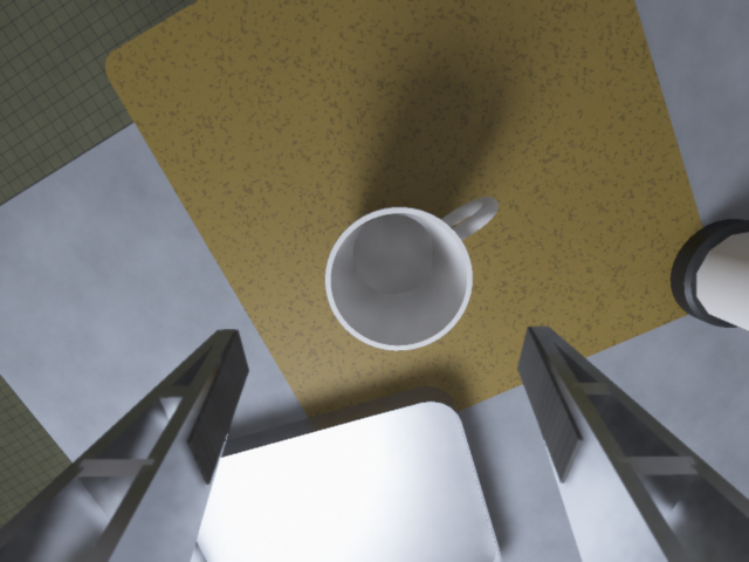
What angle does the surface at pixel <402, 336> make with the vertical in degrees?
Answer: ~3°.
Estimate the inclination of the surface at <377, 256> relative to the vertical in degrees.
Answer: ~90°.
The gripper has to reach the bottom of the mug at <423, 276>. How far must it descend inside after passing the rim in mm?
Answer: ~95 mm.
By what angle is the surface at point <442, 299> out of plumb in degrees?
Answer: ~5°.
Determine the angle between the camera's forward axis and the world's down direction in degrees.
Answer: ~14°.
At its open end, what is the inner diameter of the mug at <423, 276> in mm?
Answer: ~85 mm.
